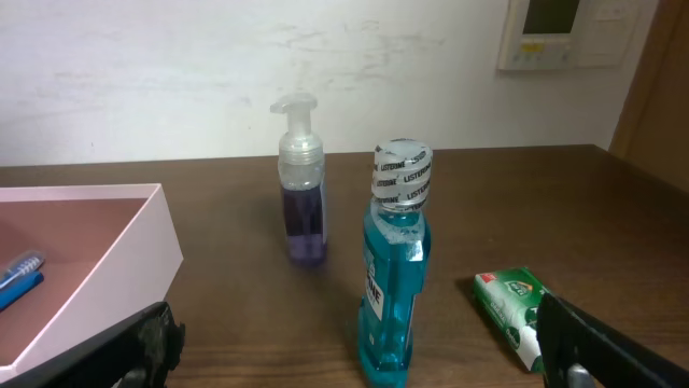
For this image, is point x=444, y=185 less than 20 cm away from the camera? No
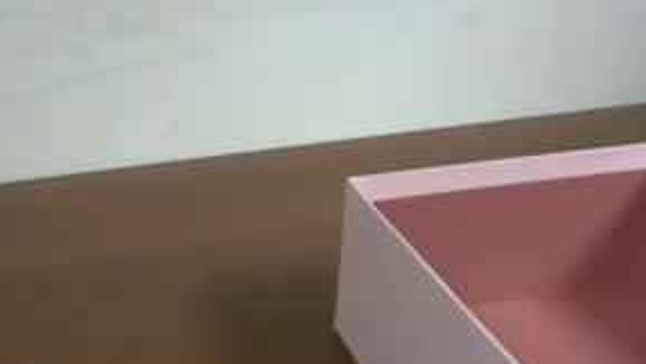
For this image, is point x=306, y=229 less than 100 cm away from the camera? Yes
